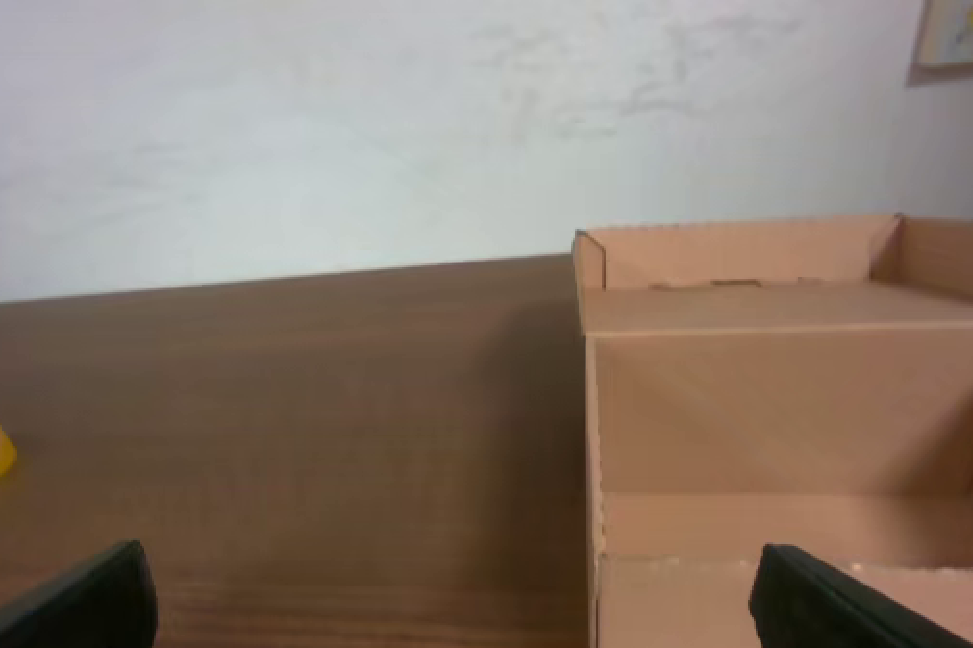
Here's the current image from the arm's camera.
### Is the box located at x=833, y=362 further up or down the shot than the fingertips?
In the shot, the box located at x=833, y=362 appears further up.

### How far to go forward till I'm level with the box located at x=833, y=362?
Roughly 18.3 centimeters.

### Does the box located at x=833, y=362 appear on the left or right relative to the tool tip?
Confirmed: right.

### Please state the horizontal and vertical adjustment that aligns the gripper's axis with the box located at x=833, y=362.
Move 17.0 centimeters right and 5.4 centimeters down.

